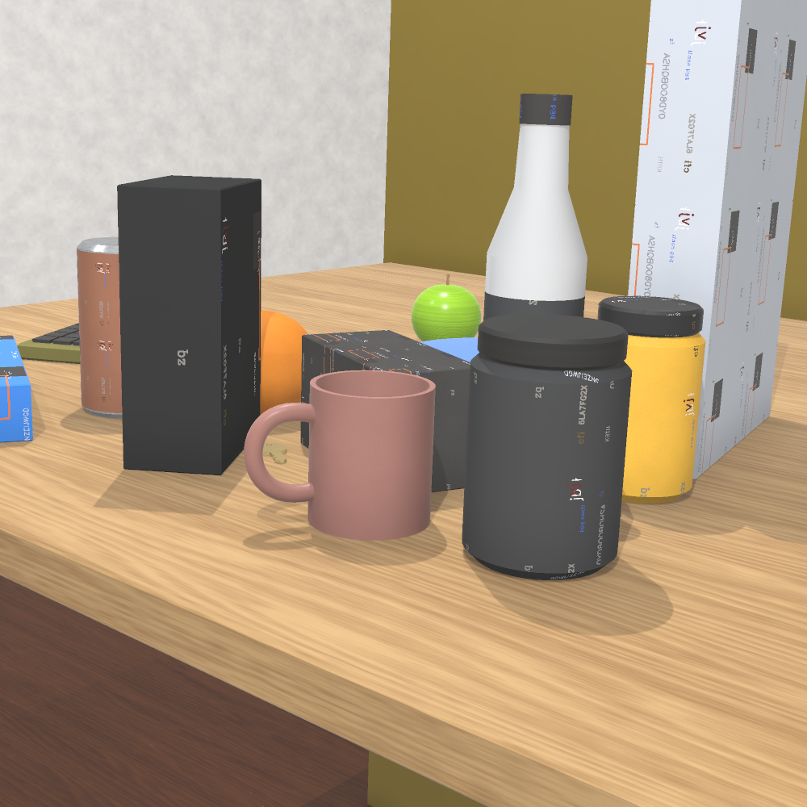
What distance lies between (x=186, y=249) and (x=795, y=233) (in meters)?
0.877

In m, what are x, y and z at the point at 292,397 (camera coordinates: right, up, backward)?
(-0.078, 0.004, -0.853)

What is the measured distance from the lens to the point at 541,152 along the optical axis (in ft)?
2.288

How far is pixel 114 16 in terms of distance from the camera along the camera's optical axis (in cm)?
410.3

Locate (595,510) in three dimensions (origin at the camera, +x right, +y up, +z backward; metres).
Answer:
(0.092, -0.051, -0.583)

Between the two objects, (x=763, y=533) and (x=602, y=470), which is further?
(x=763, y=533)

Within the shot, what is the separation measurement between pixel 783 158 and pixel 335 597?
1.585ft

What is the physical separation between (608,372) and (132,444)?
0.312 metres

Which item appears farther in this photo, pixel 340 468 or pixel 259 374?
pixel 259 374

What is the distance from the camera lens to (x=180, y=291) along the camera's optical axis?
712mm

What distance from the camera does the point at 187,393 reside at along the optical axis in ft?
2.384

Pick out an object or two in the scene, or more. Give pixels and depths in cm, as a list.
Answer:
- mug (357, 453): 62.6 cm
- key (275, 452): 78.2 cm

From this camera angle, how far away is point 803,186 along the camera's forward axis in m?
1.352

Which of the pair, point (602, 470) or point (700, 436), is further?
point (700, 436)

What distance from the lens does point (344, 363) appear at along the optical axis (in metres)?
0.736

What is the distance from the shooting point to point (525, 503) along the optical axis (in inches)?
22.73

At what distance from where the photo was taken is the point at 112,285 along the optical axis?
0.833 meters

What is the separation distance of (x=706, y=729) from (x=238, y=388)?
40.4 cm
